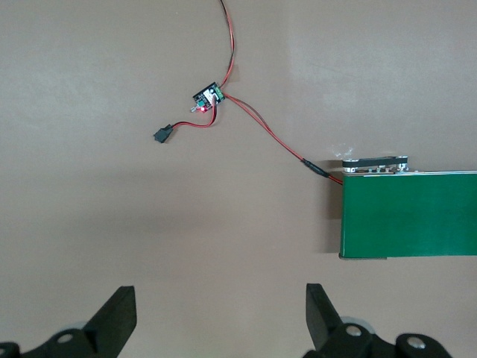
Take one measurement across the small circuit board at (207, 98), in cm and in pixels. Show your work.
True span ≈ 6.3 cm
Edges: (191, 109), (220, 90)
Apparent span = sqrt((220 - 191)^2 + (109 - 90)^2) = 35 px
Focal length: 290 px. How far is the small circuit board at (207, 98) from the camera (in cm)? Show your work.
Distance = focal length * true span / apparent span = 290 * 6.3 / 35 = 52.2 cm
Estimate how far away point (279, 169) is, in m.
0.55
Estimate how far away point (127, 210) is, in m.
0.58
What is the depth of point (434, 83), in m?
0.51
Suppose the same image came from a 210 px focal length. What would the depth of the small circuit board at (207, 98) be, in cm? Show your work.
Distance = focal length * true span / apparent span = 210 * 6.3 / 35 = 37.8 cm
